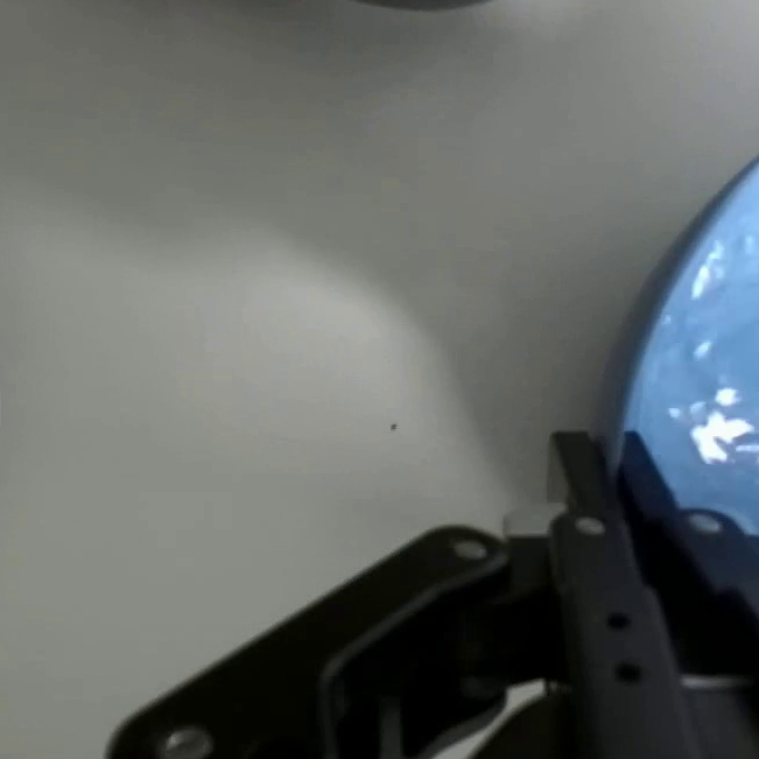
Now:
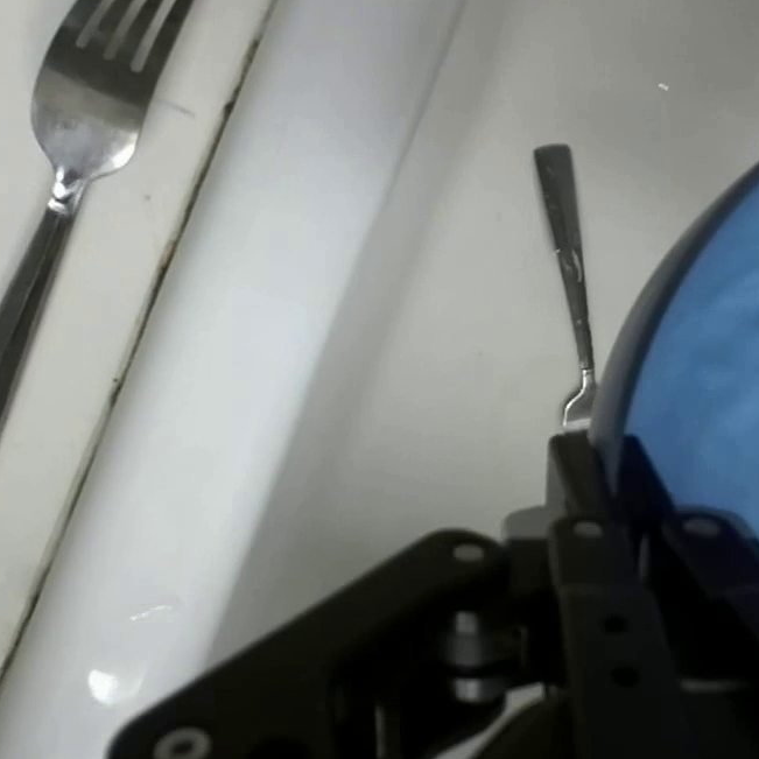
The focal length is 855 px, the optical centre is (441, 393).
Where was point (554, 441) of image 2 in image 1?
on the gripper
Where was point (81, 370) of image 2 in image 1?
out of view
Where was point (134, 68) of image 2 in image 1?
out of view
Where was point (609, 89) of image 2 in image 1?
out of view
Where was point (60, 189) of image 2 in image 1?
out of view
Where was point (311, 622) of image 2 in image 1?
on the gripper
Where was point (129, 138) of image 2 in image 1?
out of view
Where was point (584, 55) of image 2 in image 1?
out of view
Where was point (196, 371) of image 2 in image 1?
out of view
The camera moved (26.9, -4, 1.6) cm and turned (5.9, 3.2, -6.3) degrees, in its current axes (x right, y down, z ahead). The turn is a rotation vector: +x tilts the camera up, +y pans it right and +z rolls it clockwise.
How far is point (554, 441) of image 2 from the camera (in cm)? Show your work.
In image 1: it moves with the camera, so can't triangulate
Depth ≈ 16.3 cm
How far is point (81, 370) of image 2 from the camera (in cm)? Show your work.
In image 1: out of view, so can't triangulate
Depth ≈ 22.3 cm
